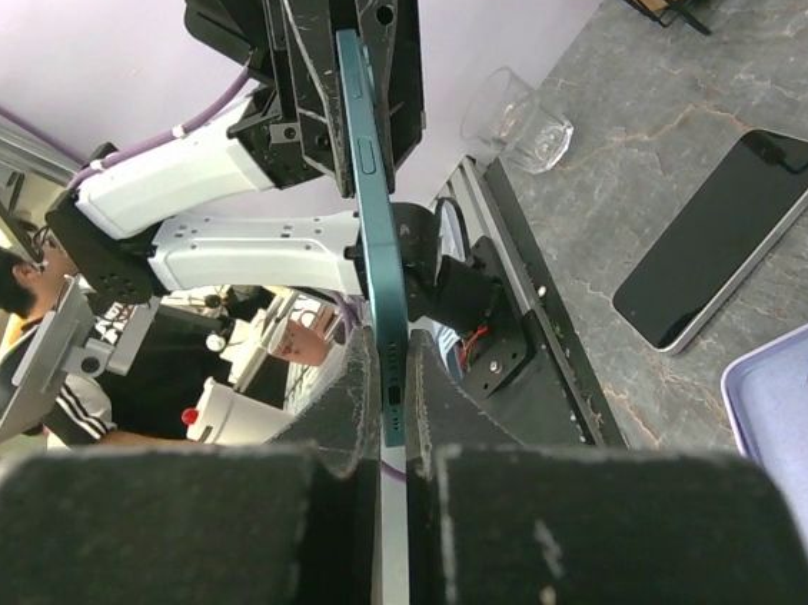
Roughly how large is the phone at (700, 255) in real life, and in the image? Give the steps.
Real size ≈ 14.4 cm
Edge pixels: (637, 329), (801, 140)
Apparent size = √((801 − 637)² + (329 − 140)²) = 250 px
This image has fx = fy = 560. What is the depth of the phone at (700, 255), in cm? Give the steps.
Depth = focal length × real size / apparent size = 560 × 14.4 / 250 = 32.3 cm
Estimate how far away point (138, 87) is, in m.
0.708
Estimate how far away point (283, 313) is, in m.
1.038
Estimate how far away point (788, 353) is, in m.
0.278
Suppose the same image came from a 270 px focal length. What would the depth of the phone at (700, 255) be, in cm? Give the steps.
Depth = focal length × real size / apparent size = 270 × 14.4 / 250 = 15.6 cm
